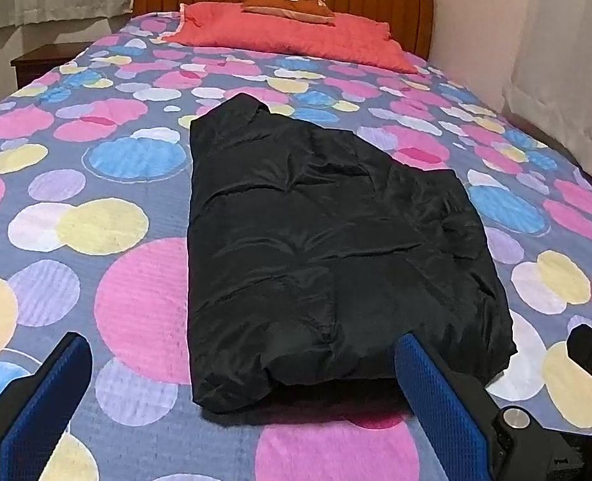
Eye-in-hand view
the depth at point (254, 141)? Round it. 38 cm
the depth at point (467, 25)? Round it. 136 cm
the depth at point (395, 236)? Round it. 29 cm
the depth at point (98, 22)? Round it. 157 cm
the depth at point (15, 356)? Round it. 24 cm
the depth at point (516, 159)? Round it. 79 cm
